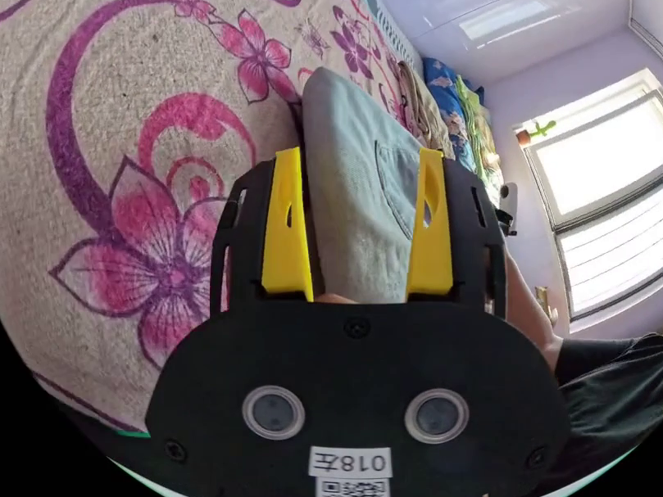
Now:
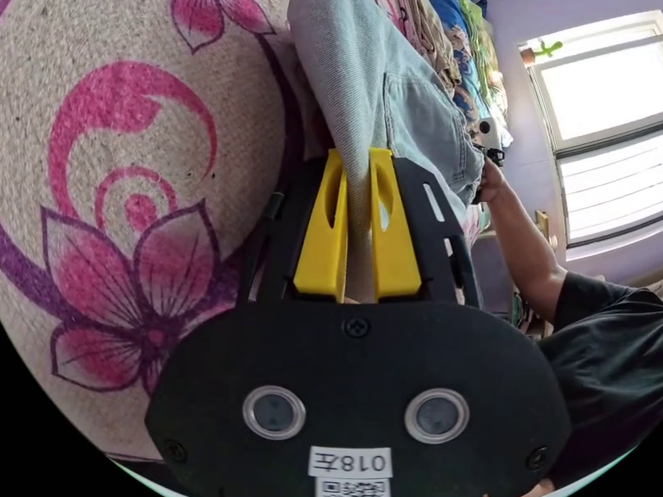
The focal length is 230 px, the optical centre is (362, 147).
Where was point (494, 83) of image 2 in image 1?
[490, 164]
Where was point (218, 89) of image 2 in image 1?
[261, 132]
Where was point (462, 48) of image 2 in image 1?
[459, 132]
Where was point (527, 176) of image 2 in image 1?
[526, 254]
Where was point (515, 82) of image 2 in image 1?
[511, 164]
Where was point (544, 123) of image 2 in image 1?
[542, 200]
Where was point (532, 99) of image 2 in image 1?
[529, 178]
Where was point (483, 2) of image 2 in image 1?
[480, 89]
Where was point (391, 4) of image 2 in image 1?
[393, 92]
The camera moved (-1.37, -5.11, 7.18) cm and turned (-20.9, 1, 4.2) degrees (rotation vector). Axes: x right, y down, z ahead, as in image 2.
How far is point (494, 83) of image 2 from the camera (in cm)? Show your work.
Same point in image 1: (490, 164)
Lens distortion: too large to triangulate
Depth ~ 125.4 cm
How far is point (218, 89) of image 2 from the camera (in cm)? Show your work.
Same point in image 1: (261, 132)
Lens distortion: too large to triangulate
Depth ~ 15.0 cm
